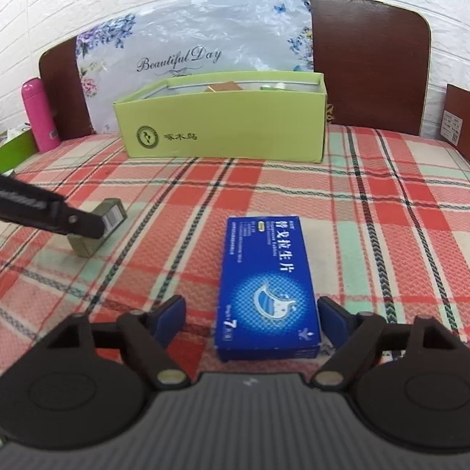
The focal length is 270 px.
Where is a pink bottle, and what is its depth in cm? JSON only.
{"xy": [41, 100], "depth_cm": 42.6}
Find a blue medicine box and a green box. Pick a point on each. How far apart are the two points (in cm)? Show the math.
Blue medicine box: pixel (266, 312), depth ≈ 12.9 cm
Green box: pixel (171, 118), depth ≈ 30.2 cm
Offset across the image ≈ 21.1 cm
Depth offset = 30.2 - 12.9 = 17.3 cm
Total distance = √(offset across the image² + depth offset²) = √(21.1² + 17.3²) = 27.3 cm
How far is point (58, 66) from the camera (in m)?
0.413
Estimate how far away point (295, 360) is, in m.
0.122
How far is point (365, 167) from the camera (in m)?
0.296
